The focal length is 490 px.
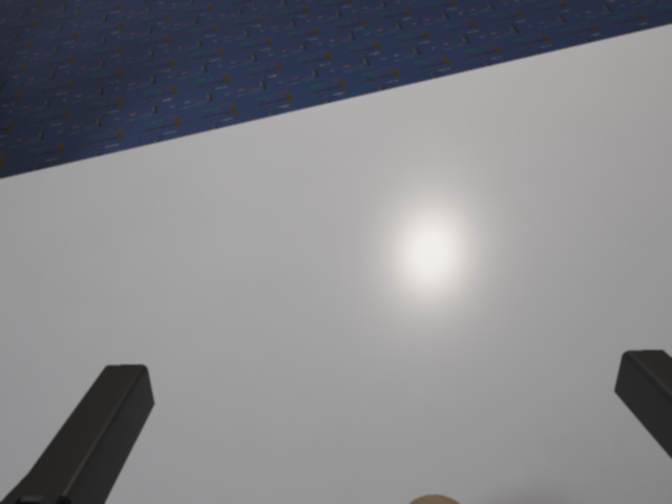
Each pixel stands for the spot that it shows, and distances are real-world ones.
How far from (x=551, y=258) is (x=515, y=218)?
0.038m

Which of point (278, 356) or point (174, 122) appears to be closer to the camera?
point (278, 356)

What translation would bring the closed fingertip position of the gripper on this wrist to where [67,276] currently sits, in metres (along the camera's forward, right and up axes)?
(0.232, -0.194, 0.010)

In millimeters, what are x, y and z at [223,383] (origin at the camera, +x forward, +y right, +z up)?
(280, -64, -75)

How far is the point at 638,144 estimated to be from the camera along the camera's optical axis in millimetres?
371

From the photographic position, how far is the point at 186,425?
266mm

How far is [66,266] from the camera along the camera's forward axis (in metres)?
0.343

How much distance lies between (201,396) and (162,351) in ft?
0.134

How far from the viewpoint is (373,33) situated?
90.32 inches

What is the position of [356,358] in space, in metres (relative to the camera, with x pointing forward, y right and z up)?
(0.283, 0.012, -0.061)

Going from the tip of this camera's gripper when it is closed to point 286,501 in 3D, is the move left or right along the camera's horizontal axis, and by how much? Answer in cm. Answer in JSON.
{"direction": "left", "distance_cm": 3.5}

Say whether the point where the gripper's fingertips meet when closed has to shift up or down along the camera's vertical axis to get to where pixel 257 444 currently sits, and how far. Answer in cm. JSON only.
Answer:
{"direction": "down", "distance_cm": 7.4}

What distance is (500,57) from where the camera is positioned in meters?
2.091

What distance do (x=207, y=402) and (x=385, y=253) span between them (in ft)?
0.472

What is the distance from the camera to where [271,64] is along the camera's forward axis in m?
2.199

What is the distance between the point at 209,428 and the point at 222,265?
0.361ft

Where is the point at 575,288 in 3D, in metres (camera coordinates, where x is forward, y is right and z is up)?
(0.299, 0.146, -0.022)

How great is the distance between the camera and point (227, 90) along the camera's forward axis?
82.71 inches

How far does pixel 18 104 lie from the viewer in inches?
85.26

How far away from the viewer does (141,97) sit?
6.968 ft

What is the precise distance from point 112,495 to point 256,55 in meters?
2.271

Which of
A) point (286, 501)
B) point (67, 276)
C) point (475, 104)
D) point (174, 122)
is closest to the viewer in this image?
point (286, 501)

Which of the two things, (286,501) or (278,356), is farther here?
(278,356)

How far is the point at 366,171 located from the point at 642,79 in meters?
0.256

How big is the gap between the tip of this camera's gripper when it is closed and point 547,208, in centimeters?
27.8

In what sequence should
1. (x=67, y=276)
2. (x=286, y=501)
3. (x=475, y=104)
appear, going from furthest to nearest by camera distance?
1. (x=475, y=104)
2. (x=67, y=276)
3. (x=286, y=501)

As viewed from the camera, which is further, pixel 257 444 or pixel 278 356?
pixel 278 356
